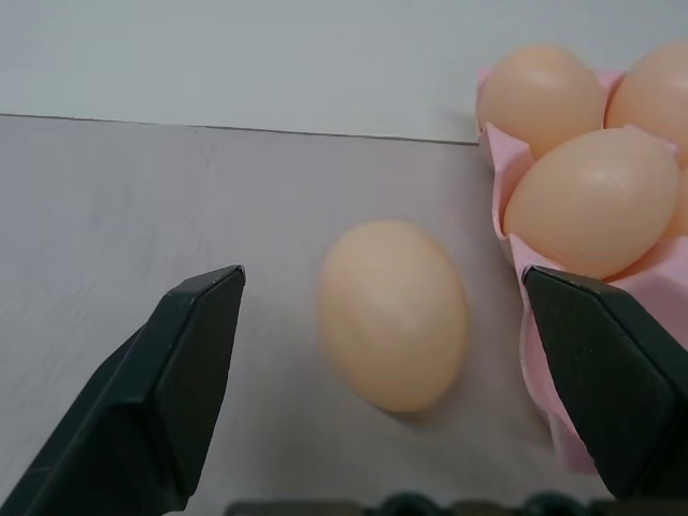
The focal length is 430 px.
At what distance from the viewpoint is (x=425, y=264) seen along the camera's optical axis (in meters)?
0.102

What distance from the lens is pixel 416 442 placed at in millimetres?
111

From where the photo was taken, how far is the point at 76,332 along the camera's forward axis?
11.8cm

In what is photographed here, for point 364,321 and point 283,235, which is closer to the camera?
point 364,321

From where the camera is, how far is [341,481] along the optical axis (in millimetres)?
104

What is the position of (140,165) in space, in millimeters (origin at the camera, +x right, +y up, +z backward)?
(-75, 35, -156)

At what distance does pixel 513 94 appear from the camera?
144mm

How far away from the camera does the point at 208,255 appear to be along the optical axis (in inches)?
5.41

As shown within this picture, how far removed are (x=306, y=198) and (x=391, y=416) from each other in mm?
80

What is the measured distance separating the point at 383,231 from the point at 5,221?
12.3cm

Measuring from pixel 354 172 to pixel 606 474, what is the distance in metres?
0.121

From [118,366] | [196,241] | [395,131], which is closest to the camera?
[118,366]

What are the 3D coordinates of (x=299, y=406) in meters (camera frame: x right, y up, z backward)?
(-0.012, -0.040, -0.113)

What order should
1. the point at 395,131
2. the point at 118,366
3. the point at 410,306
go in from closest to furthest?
the point at 118,366 < the point at 410,306 < the point at 395,131

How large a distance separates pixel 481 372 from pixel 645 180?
0.068 meters

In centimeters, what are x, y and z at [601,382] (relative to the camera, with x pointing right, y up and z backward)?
(4.5, -2.1, -7.3)

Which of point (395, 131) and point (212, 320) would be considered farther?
point (395, 131)

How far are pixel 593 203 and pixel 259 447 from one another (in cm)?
10.8

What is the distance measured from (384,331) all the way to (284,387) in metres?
0.035

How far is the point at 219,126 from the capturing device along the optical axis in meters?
0.169

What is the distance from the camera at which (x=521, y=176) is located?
13.9 centimetres

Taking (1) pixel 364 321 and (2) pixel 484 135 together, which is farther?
(2) pixel 484 135

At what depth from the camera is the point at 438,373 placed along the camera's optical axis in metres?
0.099
